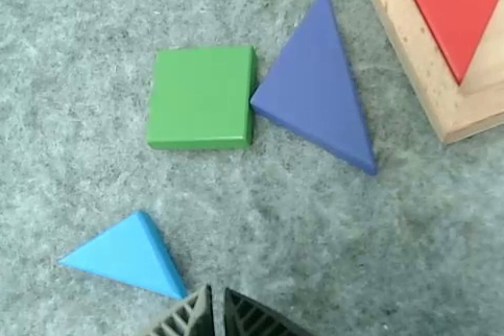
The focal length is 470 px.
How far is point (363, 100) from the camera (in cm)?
16.9
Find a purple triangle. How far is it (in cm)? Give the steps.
Pixel: (318, 84)
Edge pixels: (250, 109), (353, 79)
Apparent span = √((353 - 250)² + (109 - 79)²) = 107 px
Physical span ≈ 3.7 cm
Depth = focal length × physical span / apparent span = 470 × 3.7 / 107 = 16.3 cm
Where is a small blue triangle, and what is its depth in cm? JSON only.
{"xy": [126, 255], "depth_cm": 16.6}
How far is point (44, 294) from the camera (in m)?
0.177
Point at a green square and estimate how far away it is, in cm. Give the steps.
Pixel: (200, 96)
Edge pixels: (201, 47), (201, 148)
Apparent span = 148 - 47 = 101 px
Physical span ≈ 3.9 cm
Depth = focal length × physical span / apparent span = 470 × 3.9 / 101 = 18.1 cm
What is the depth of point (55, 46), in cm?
20.0
